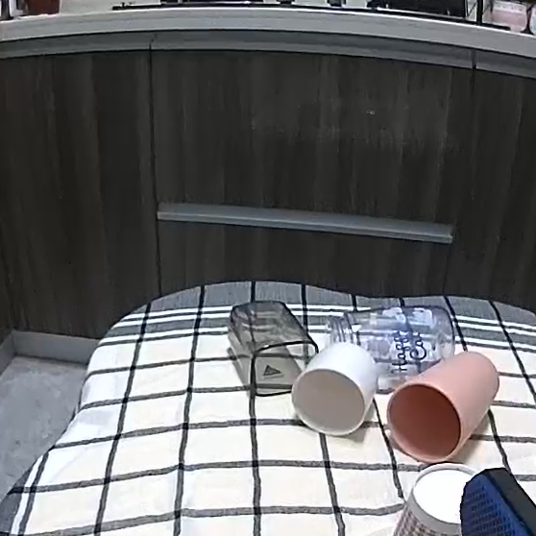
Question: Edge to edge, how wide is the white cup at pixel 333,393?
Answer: 2.5 inches

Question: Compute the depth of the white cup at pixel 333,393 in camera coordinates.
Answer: 19.3 inches

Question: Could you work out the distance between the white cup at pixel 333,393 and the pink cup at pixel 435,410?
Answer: 3.6 inches

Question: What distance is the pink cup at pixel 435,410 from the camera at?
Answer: 19.0 inches

